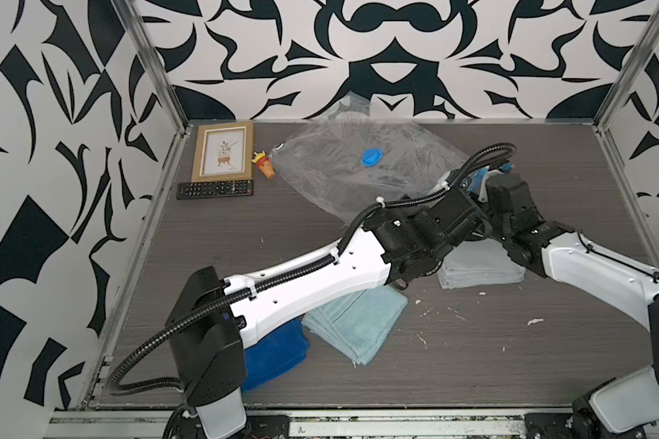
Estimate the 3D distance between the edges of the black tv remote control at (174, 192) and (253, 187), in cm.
18.2
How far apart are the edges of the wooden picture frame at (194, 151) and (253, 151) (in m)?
0.15
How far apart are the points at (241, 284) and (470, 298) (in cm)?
59.5
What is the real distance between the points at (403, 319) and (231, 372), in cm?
50.0
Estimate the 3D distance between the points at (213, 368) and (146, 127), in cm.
85.2
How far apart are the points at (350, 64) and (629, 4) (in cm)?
65.7
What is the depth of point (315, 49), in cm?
109.2
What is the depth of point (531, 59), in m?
1.13
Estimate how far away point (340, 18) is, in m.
1.03
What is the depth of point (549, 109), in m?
1.24
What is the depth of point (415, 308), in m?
0.90
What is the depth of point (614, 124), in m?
1.24
